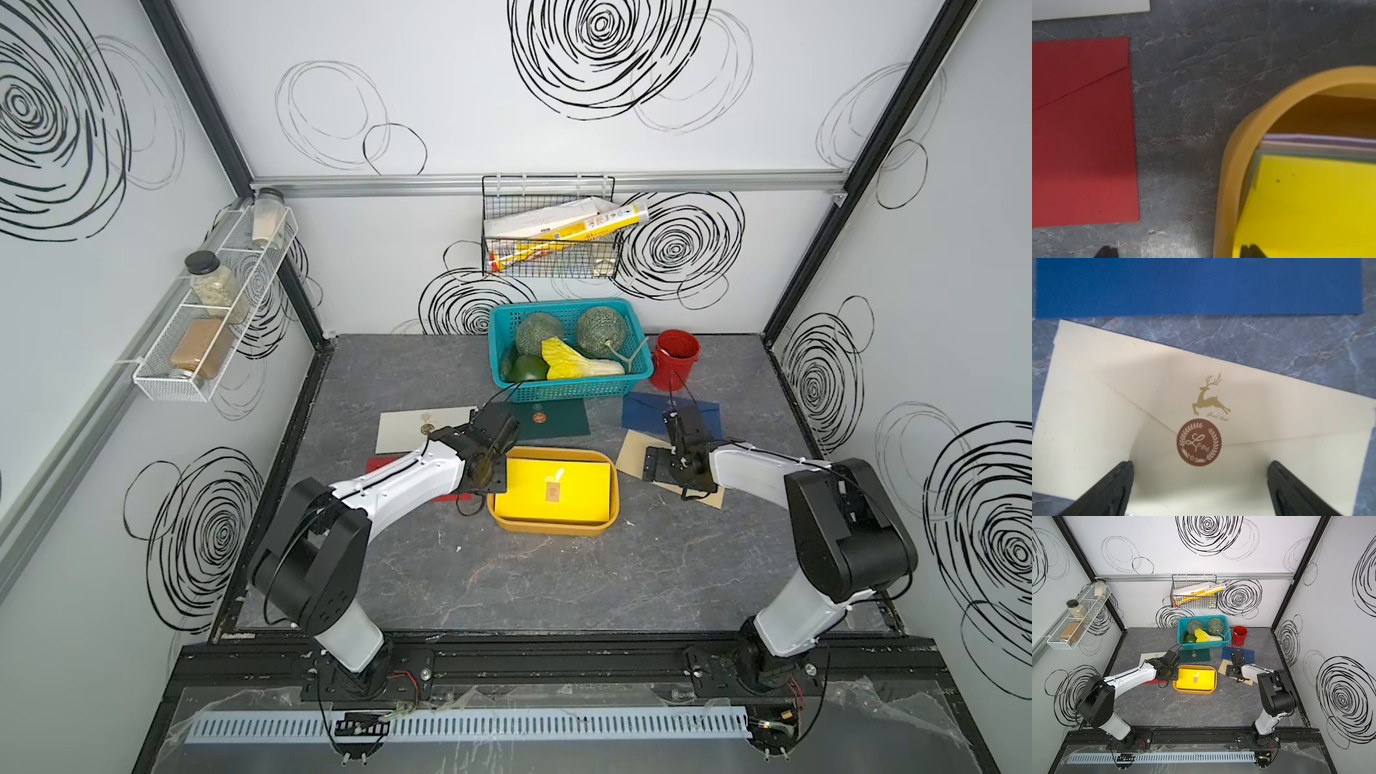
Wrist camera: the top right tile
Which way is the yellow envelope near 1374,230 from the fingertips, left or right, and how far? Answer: 8.8 cm to the right
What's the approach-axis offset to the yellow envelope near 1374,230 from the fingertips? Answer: 1.2 cm
